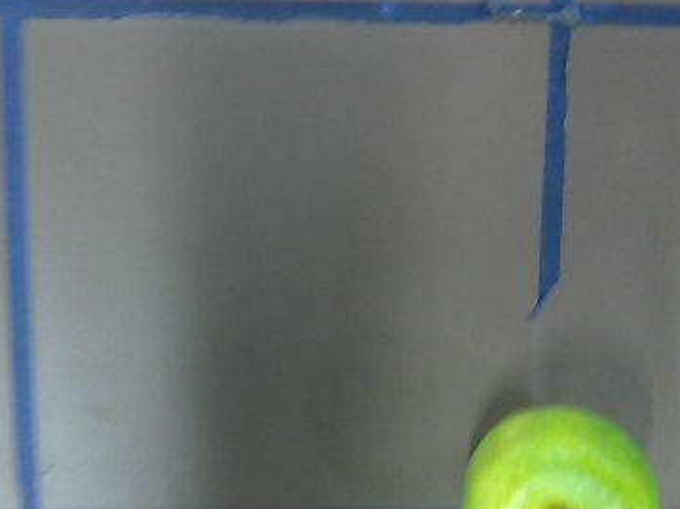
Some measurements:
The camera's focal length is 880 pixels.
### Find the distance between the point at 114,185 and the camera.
39.3 cm

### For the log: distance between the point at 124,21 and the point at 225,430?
19.0 cm

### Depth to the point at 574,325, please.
42.5 cm

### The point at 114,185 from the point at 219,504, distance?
15.6 cm

